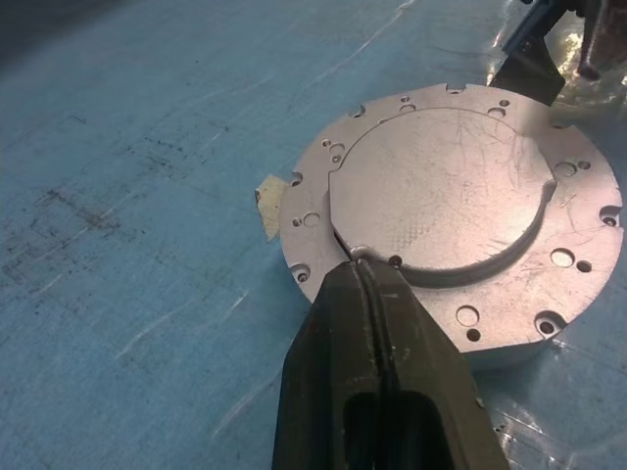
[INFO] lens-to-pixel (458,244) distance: 10.1 cm
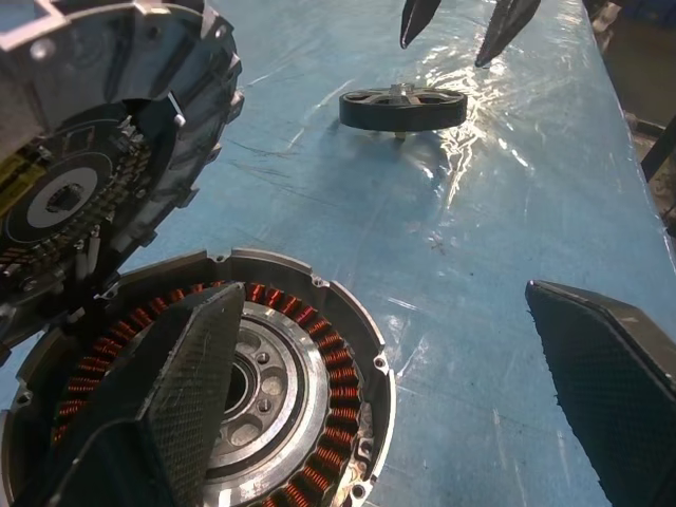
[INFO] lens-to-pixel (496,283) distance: 18.9 cm
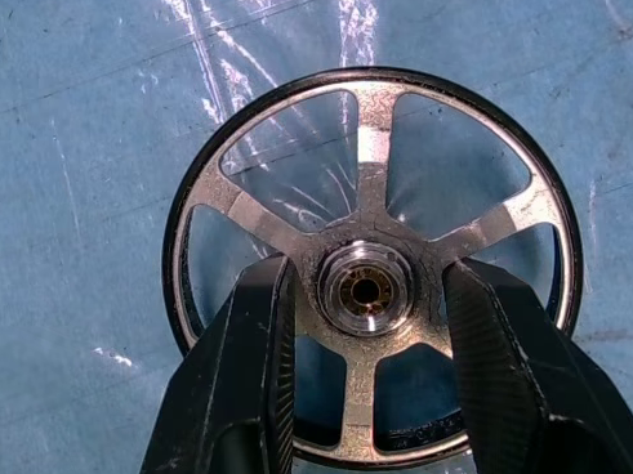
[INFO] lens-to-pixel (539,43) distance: 12.7 cm
